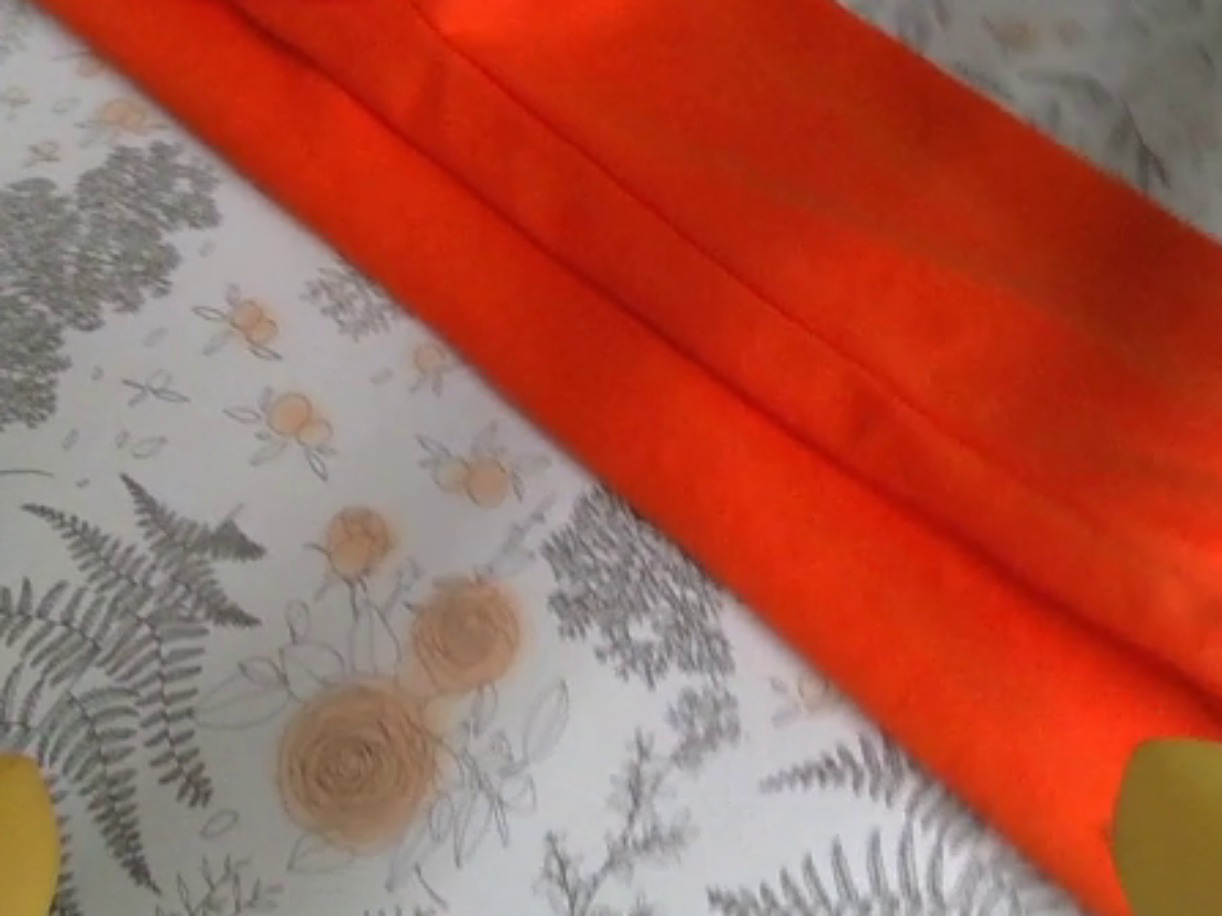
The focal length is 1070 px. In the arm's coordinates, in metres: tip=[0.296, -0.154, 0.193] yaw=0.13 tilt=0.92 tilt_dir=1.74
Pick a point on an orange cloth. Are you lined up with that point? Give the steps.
Orange cloth: at (1078, 496)
Going straight down, the gripper lands at: (615, 893)
Error right in the image ≈ 0.121 m
Error up in the image ≈ 0.089 m
Image right, in the arm's axes = (cos(yaw), sin(yaw)) = (cos(0.13), sin(0.13)) = (0.992, 0.130)
Image up, in the arm's axes = (-sin(yaw), cos(yaw)) = (-0.130, 0.992)
Move = error right · image right + error up · image up = 0.121 · (0.992, 0.130) + 0.089 · (-0.130, 0.992) = (0.108, 0.104) m
Goal = tip + move = (0.296, -0.154) + (0.108, 0.104) = (0.404, -0.050) m
Distance to move = √(0.108² + 0.104²) = 0.150 m
Lined up (within 0.02 m)? 0.150 ≥ 0.02, so no
